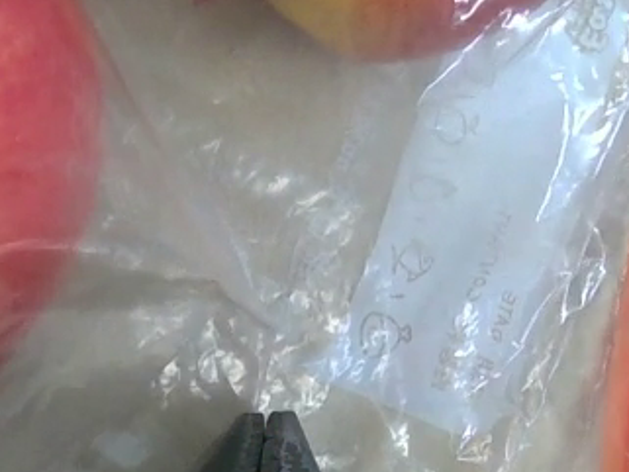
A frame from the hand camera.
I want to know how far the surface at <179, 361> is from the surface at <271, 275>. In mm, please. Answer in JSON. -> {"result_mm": 26}
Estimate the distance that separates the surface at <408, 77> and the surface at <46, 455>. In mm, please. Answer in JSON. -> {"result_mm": 111}
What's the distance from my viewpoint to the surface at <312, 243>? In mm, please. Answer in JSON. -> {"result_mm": 161}
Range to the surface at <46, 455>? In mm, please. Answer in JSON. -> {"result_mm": 132}
